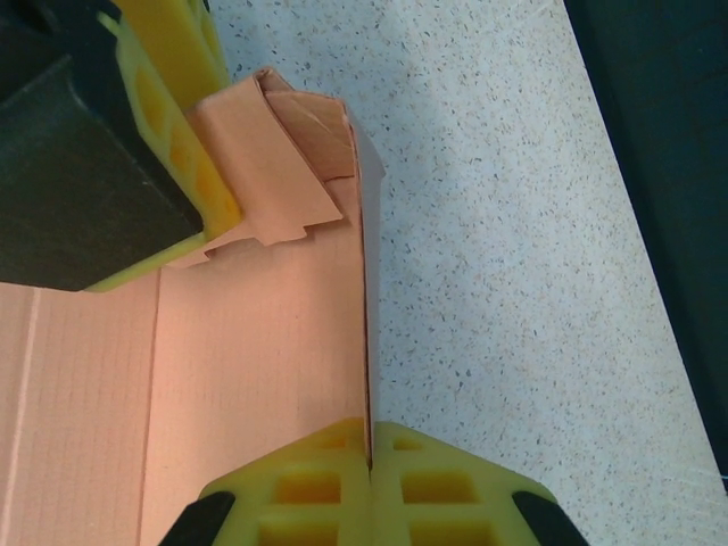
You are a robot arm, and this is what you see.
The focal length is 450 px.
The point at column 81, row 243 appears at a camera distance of 8.3 centimeters.
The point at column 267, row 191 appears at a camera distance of 11.1 centimeters.
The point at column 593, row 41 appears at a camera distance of 39.6 centimeters.
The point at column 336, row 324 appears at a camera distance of 12.6 centimeters.
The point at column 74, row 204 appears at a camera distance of 7.3 centimeters.
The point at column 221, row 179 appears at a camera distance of 10.6 centimeters.
